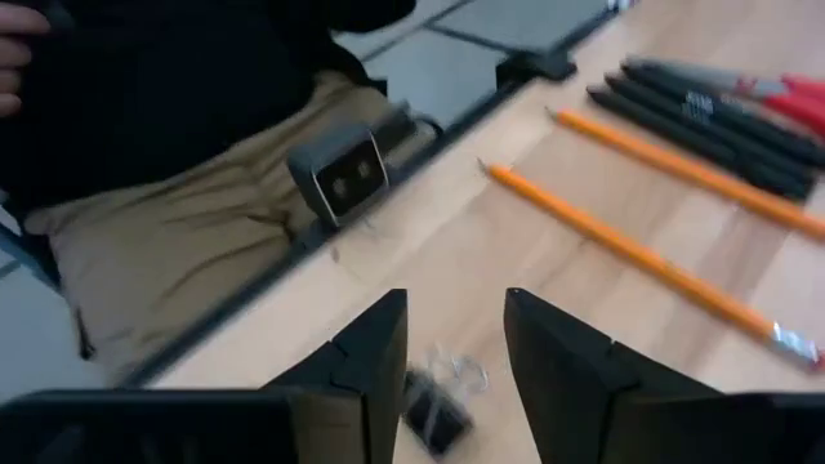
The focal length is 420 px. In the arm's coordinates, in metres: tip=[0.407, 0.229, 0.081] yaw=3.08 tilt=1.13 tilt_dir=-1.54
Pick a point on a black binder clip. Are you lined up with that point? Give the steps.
Black binder clip: at (436, 411)
Where the gripper would land, going straight down: (475, 415)
Offset right in the picture ≈ -0.015 m
Offset up in the picture ≈ 0.000 m
Picture right, in the arm's axes = (cos(yaw), sin(yaw)) = (cos(3.08), sin(3.08)) = (-0.998, 0.062)
Picture up, in the arm's axes = (-sin(yaw), cos(yaw)) = (-0.062, -0.998)
Move = offset right · picture right + offset up · picture up = -0.015 · (-0.998, 0.062) + 0.000 · (-0.062, -0.998) = (0.015, -0.001) m
Goal = tip + move = (0.407, 0.229) + (0.015, -0.001) = (0.422, 0.228) m
Distance to move = √(0.015² + (-0.001)²) = 0.015 m
Lined up (within 0.02 m)? 0.015 < 0.02, so yes
